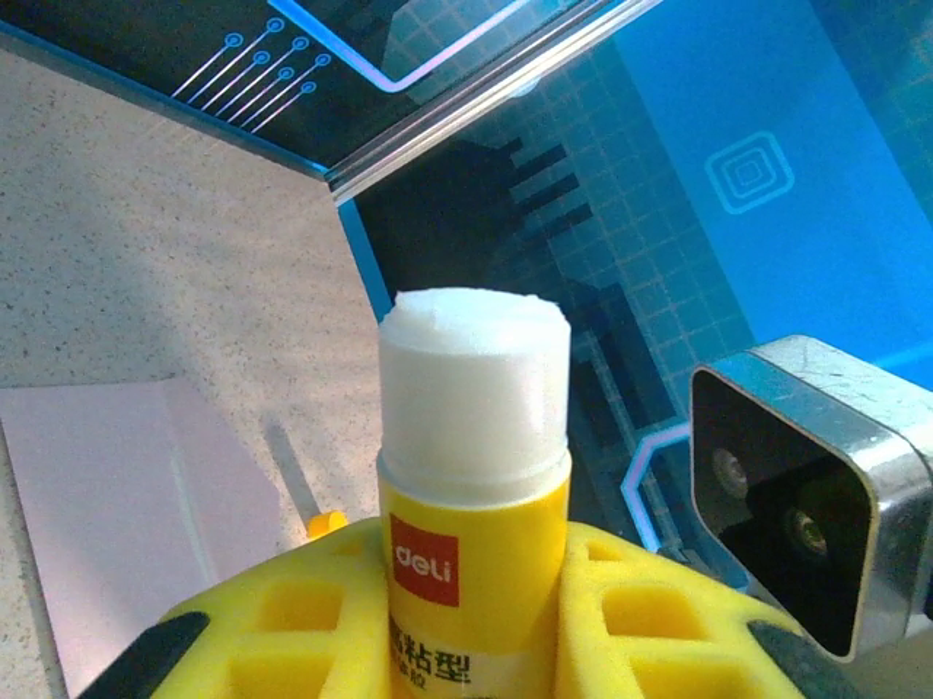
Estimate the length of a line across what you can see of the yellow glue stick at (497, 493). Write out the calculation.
Actual span ≈ 2.3 cm
Opposite edges: (381, 493), (567, 493)
Apparent span = 567 - 381 = 186 px
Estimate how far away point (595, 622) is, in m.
0.064
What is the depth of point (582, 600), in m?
0.068
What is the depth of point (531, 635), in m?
0.070
